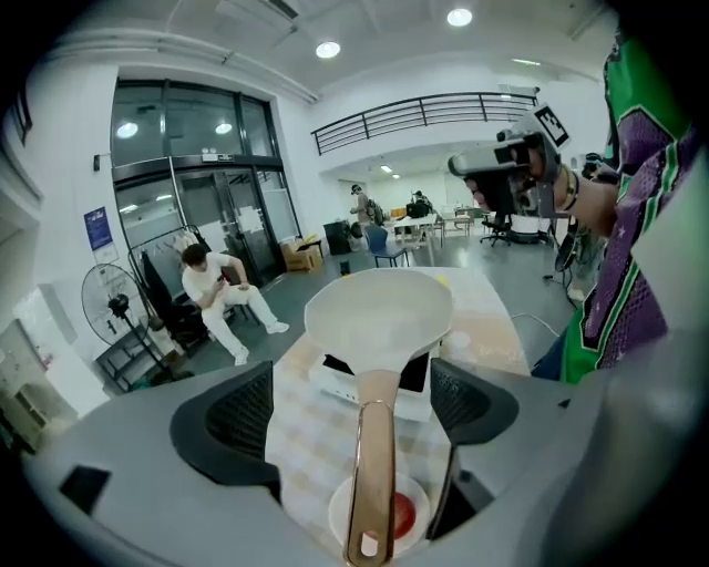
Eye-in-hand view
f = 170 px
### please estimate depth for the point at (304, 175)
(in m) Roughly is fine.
4.29m.

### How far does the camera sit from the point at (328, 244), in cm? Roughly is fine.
481cm.

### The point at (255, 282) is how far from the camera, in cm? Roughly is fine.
341cm.

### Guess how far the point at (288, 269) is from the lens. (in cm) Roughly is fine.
405cm.

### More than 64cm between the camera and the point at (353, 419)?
No.

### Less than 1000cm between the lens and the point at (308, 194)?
Yes.

